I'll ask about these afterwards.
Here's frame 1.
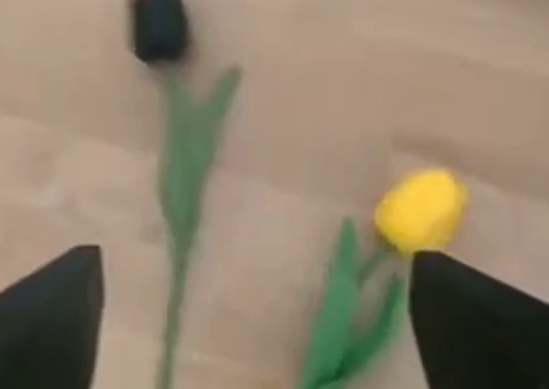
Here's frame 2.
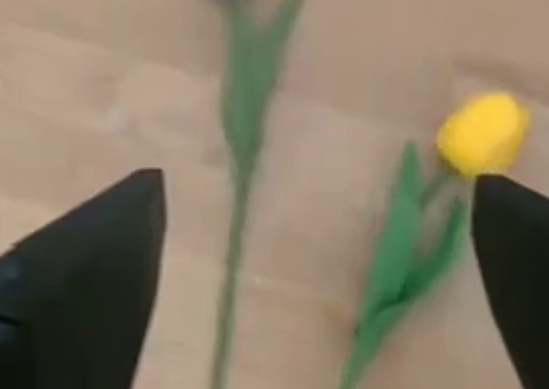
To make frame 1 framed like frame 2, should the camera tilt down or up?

Down.

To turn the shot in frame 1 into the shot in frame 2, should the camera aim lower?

Yes.

